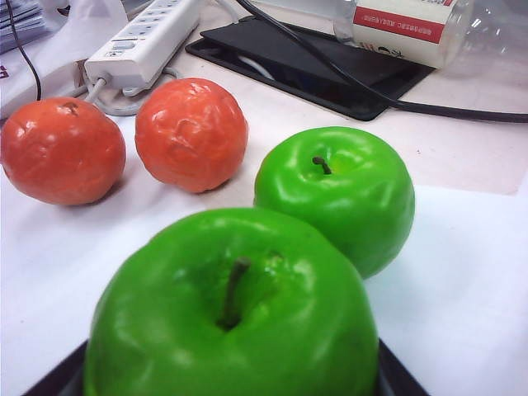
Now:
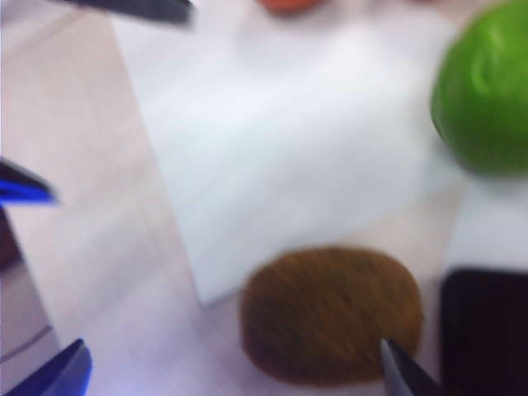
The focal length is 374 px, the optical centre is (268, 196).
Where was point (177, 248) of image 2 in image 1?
out of view
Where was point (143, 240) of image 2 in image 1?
out of view
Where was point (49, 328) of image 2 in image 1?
out of view
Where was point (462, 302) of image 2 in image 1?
out of view
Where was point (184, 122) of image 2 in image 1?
out of view
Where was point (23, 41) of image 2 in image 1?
out of view
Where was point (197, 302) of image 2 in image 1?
out of view
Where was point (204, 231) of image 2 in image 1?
out of view
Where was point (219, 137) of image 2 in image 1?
out of view
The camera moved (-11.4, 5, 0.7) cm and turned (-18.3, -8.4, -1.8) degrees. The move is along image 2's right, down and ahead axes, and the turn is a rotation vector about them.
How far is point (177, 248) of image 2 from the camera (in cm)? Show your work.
In image 1: out of view, so can't triangulate
Depth ≈ 21.3 cm
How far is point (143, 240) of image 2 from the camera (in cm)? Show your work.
In image 1: out of view, so can't triangulate
Depth ≈ 22.2 cm
